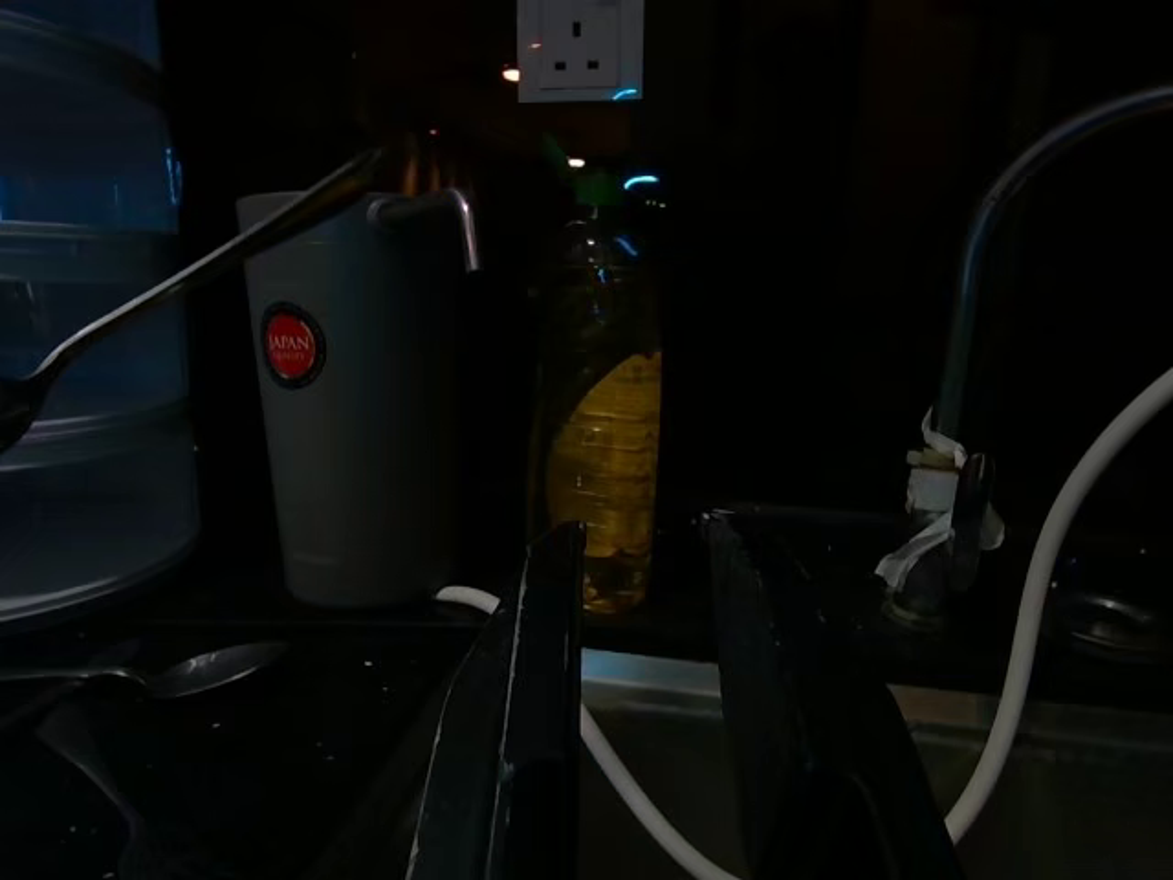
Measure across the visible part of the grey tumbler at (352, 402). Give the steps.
True span ≈ 10.6 cm
Edge pixels: (265, 414), (454, 390)
Span in pixels = sqrt((454 - 265)^2 + (414 - 390)^2) = 191 px
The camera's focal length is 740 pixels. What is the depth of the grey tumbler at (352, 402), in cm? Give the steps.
Depth = focal length * true span / span in pixels = 740 * 10.6 / 191 = 41.1 cm
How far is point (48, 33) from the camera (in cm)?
36.6
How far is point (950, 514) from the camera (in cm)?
39.2
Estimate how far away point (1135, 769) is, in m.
0.366
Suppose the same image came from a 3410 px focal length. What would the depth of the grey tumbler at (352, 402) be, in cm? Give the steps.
Depth = focal length * true span / span in pixels = 3410 * 10.6 / 191 = 189.2 cm
